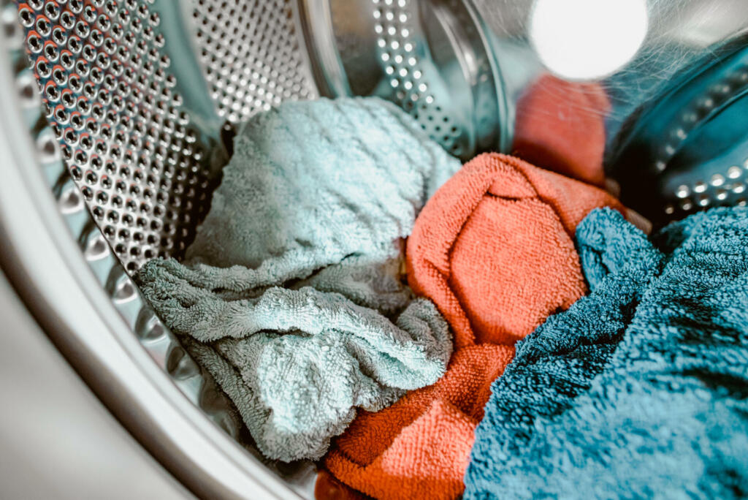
What distance separates the damp towel located at (310, 273) from the camera, in centimeters?
=> roughly 44.4 cm
